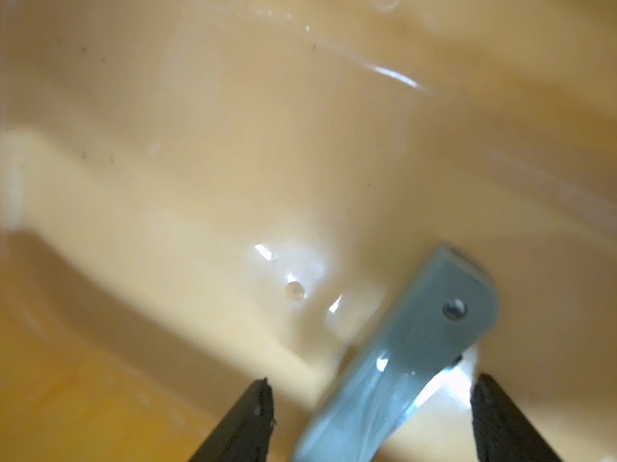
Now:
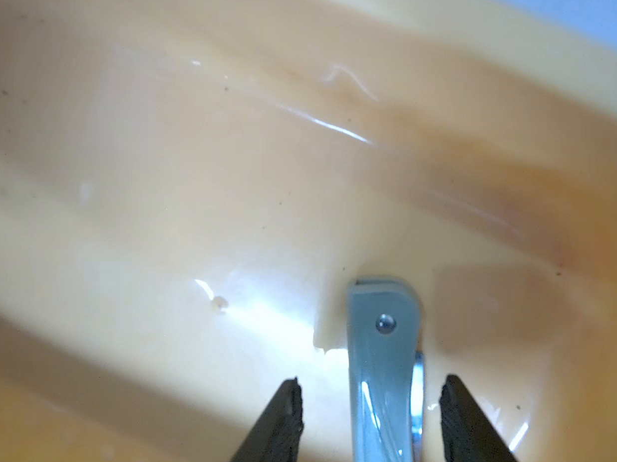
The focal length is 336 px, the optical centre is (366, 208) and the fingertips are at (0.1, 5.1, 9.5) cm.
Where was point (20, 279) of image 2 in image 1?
[99, 241]
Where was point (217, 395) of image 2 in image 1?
[288, 379]
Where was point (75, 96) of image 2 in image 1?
[152, 53]
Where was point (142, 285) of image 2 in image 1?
[214, 259]
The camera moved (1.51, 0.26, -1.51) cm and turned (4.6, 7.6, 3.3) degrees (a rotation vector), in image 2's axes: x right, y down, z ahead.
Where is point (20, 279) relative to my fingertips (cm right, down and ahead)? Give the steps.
Same point in image 1: (99, 241)
Lens distortion: small, but non-square pixels can throw off triangulation
Estimated depth ≈ 11.9 cm
Right of the camera = (x − centre x) × depth / focal length = (20 − 366) × 11.9 / 336 = -12.3 cm
Down from the camera = (y − centre y) × depth / focal length = (279 − 208) × 11.9 / 336 = 2.5 cm
From the fingertips = (right, down, depth) − fingertips = (-12.3, 2.5, 11.9) − (0.1, 5.1, 9.5) = (-12.4, -2.6, 2.4) cm
Is that point where the fingertips would close? no
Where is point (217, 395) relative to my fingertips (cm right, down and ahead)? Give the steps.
Same point in image 1: (288, 379)
Lens distortion: small
Without the rotation = (288, 379) rotated by (-4.6, -7.6, -3.3) degrees = (246, 428)
Shift in y = 428 − 395 = 33 px
Pixels from centre = 428 − 208 = 220 px
Depth = (focal length × move down − pixels from centre × move ahead) / shift = (336 × 0.26 − 220 × (-1.51)) / 33 = (87.36 − (-332.2)) / 33 = 419.56 / 33 = 12.7 cm
Right of the camera ≈ -5.7 cm
Down from the camera ≈ 6.6 cm
From the fingertips = (right, down, depth) − fingertips = (-5.7, 6.6, 12.7) − (0.1, 5.1, 9.5) = (-5.8, 1.5, 3.2) cm
Is that point where the fingertips would close? no
